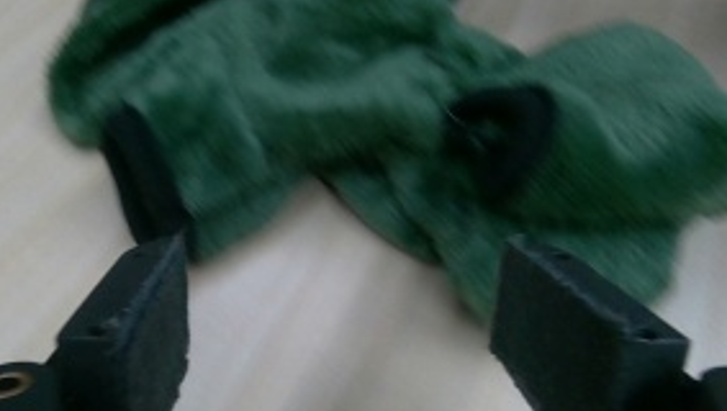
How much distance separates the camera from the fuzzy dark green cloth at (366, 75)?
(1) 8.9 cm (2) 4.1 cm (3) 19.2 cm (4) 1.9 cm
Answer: (3)
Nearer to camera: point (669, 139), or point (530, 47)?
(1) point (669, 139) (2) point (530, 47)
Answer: (1)
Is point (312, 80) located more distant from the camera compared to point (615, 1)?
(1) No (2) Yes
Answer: (1)
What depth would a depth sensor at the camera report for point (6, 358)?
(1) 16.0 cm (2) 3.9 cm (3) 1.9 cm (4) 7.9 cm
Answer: (1)
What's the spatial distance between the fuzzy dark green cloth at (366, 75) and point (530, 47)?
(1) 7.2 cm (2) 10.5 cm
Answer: (2)
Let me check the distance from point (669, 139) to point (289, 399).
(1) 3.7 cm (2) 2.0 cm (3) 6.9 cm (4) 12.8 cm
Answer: (4)
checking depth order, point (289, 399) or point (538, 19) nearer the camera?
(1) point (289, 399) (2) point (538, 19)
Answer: (1)
